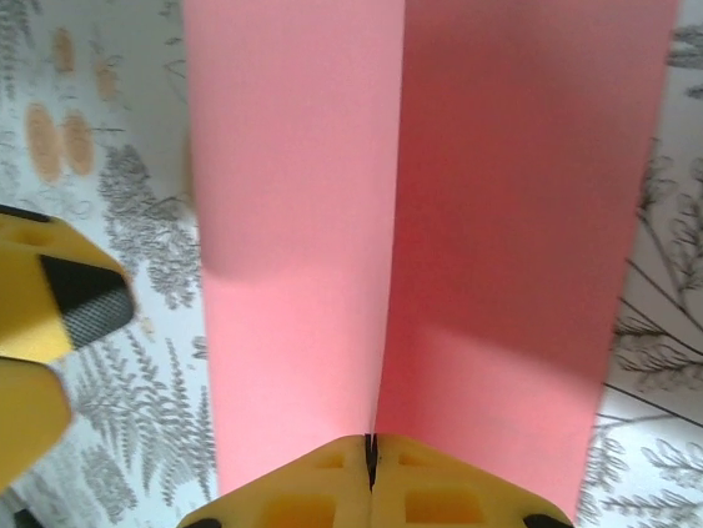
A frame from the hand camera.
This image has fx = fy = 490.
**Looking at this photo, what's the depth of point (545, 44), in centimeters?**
about 9.3 cm

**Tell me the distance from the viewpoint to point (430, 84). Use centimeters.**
about 11.0 cm

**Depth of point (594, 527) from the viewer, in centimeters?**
about 10.6 cm

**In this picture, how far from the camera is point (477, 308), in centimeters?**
about 11.4 cm

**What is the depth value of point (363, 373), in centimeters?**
about 14.0 cm

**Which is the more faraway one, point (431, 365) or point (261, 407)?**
point (261, 407)

